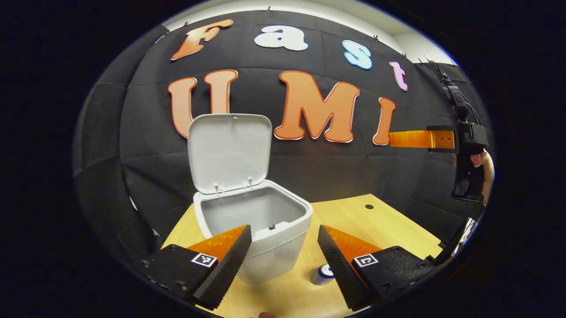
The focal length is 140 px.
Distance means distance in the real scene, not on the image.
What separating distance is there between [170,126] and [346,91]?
2.671ft

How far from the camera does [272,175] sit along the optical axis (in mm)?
649

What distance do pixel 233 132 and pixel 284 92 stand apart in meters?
0.318

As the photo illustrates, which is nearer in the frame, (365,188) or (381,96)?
(381,96)

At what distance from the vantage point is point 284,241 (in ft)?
0.807

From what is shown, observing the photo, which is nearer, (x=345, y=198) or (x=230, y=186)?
(x=230, y=186)

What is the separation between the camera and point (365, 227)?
1.816ft

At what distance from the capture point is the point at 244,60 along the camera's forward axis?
1.373 feet

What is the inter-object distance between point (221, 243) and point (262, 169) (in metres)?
0.335

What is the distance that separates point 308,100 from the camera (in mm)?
514

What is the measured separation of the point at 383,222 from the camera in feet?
1.835

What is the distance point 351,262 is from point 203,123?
34.6cm

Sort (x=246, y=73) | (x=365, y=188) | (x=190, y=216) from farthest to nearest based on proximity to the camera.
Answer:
(x=365, y=188) > (x=190, y=216) > (x=246, y=73)

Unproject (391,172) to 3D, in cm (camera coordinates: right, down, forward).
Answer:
(76.3, 5.6, 79.1)

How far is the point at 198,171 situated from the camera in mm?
301

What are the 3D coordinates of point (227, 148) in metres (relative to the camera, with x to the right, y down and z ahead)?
(-0.138, -0.046, 0.332)

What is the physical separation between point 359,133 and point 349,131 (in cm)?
7.7

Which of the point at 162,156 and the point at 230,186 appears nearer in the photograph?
the point at 230,186

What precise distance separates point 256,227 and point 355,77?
0.885 meters

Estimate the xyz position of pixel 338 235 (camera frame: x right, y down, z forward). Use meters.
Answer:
(0.052, 0.075, 0.112)

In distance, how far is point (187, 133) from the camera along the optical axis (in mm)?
500

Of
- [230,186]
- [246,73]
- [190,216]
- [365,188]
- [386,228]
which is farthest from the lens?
[365,188]

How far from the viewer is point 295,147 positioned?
60.5 centimetres
